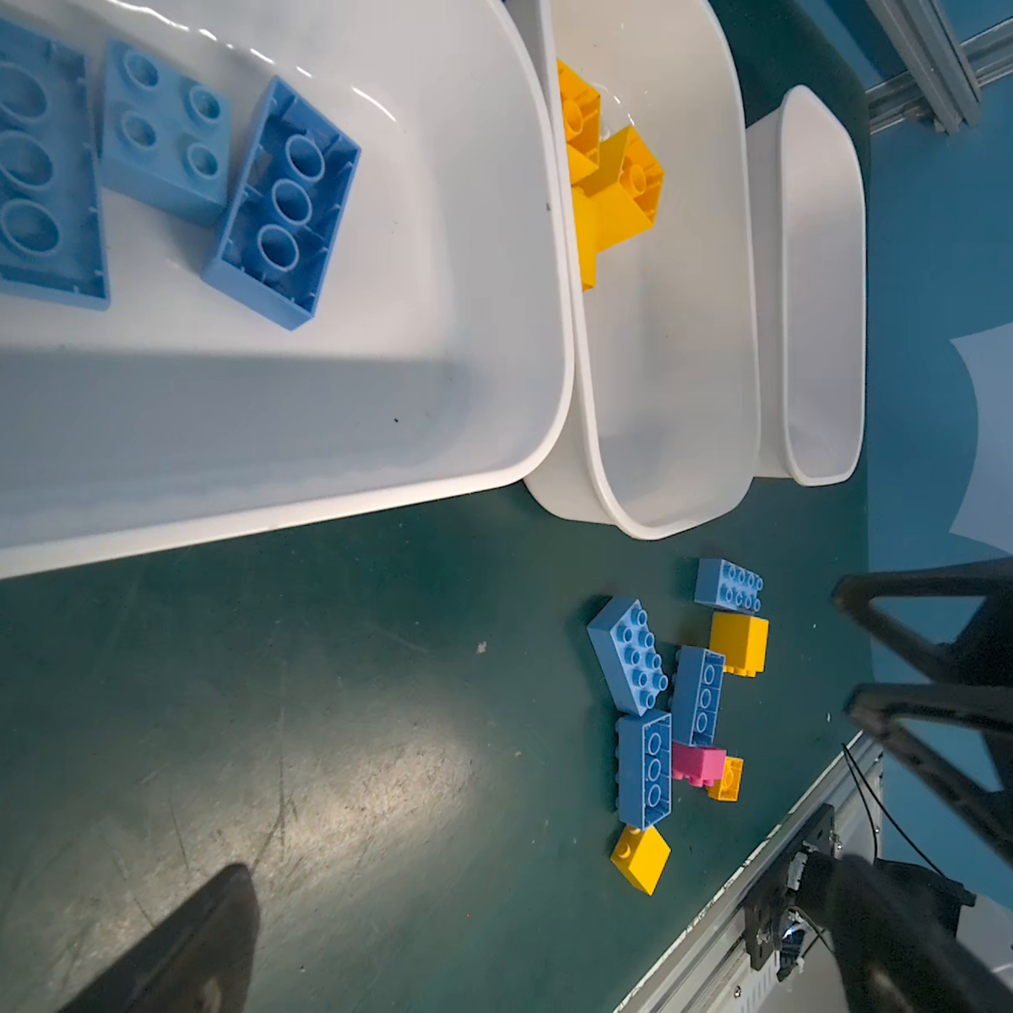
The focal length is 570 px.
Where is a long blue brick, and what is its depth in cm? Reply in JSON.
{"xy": [645, 733], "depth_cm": 35.2}
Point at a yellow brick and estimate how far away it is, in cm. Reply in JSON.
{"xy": [639, 853], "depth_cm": 36.8}
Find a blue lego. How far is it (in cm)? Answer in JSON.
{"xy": [14, 82], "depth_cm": 14.9}
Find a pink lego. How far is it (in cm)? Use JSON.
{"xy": [696, 761], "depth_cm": 39.4}
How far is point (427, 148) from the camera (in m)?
0.240
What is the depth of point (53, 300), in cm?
16.0
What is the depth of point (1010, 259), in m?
0.595
